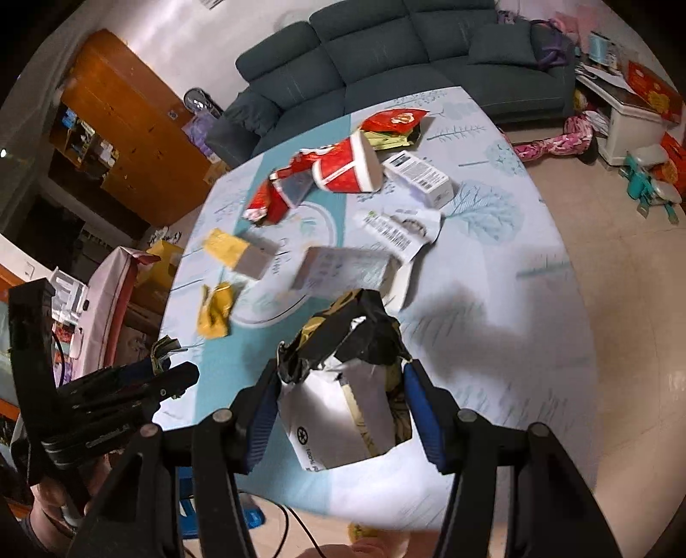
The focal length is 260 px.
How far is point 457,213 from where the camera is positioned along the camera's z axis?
26.3 cm

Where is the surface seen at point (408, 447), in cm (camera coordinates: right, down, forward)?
(5.5, 12.8, 19.2)

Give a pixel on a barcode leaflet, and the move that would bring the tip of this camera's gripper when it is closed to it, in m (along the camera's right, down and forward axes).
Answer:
(396, 233), offset (0.054, -0.102, 0.136)

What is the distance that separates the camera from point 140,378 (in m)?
0.170

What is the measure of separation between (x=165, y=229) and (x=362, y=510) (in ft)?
10.937

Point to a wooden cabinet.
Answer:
(129, 129)

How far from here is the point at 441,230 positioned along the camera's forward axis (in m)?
0.263

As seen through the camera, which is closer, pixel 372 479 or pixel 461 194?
pixel 372 479

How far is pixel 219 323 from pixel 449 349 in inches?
11.47

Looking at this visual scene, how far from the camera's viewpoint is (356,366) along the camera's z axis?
9.8 cm

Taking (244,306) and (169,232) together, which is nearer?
(244,306)

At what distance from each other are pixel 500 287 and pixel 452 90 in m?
0.439

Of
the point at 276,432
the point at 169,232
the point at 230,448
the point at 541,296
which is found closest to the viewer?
the point at 230,448

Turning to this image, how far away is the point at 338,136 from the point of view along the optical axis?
438 mm

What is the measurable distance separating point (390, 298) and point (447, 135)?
27.5 centimetres

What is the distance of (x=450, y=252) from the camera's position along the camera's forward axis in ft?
0.818

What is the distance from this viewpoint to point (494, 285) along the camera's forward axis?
216 millimetres

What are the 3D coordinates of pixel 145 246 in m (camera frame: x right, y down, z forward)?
(-2.674, -0.676, 2.770)

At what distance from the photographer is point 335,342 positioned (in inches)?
4.23

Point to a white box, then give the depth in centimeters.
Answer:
(418, 175), 26.5 centimeters
